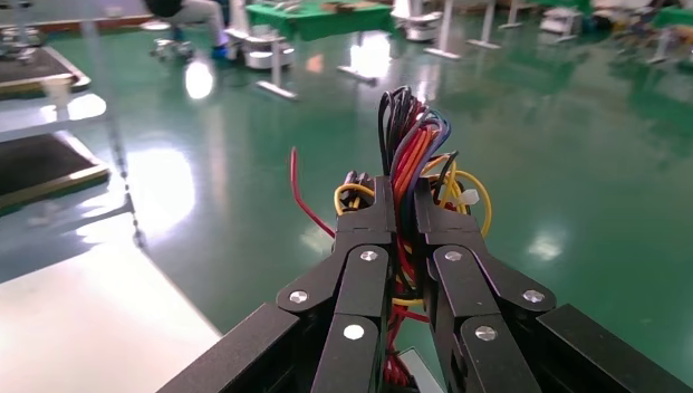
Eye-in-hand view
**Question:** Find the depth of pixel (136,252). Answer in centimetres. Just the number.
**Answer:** 110.2

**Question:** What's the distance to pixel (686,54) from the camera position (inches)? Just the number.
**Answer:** 219.3

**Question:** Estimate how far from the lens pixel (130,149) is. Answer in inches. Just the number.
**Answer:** 124.1

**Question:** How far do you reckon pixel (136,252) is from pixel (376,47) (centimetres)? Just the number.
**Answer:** 457.9

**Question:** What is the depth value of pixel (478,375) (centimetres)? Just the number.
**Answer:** 7.8

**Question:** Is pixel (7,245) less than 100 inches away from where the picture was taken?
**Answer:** Yes.

